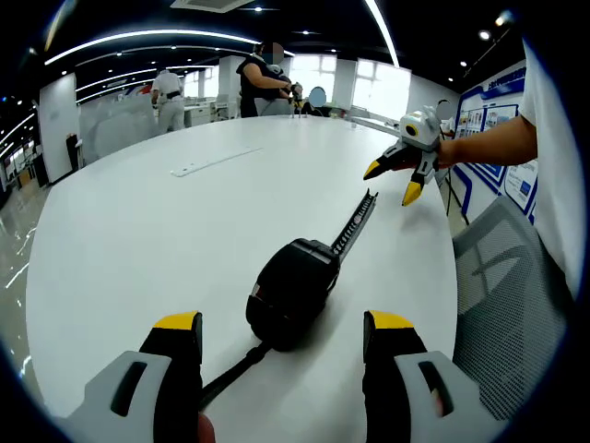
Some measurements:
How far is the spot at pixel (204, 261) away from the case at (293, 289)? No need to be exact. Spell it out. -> one hundred forty-six millimetres
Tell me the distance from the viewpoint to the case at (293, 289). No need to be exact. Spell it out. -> one hundred sixteen millimetres
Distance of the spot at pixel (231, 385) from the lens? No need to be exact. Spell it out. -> one hundred fourteen millimetres
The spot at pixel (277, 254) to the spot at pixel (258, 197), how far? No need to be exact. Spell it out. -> two hundred thirty-two millimetres
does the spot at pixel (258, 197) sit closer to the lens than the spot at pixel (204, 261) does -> no
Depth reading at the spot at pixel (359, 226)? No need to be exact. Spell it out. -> two hundred ninety-four millimetres
